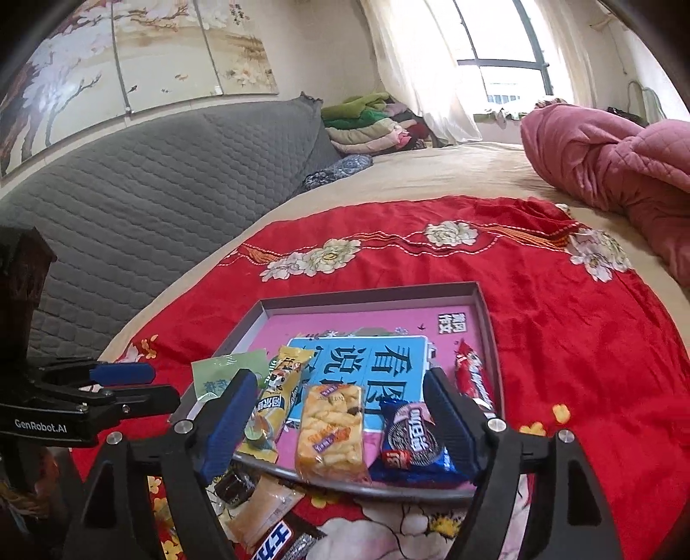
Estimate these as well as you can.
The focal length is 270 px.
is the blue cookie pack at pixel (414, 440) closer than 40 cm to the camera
Yep

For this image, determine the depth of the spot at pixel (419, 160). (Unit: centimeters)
About 111.3 cm

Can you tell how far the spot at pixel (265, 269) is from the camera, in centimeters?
About 52.4 cm

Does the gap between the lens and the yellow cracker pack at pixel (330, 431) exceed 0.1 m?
Yep

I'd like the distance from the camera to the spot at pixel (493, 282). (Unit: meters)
About 0.294 m

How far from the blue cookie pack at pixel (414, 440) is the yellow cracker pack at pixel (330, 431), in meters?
About 0.058 m

